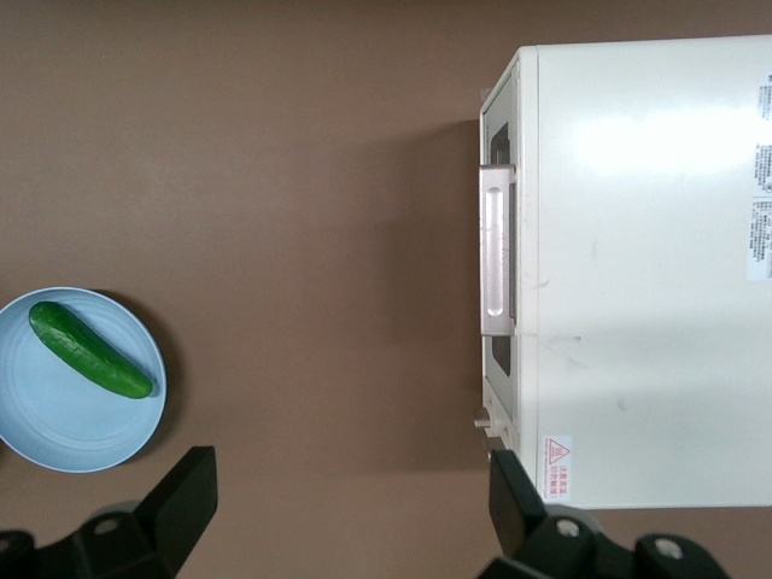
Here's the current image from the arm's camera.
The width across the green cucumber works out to 4.1 cm.
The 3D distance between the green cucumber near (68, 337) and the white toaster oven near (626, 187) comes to 57.7 cm.
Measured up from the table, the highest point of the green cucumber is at 4.9 cm.
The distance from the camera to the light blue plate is 55.9 cm.
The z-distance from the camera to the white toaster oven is 34.5 cm.
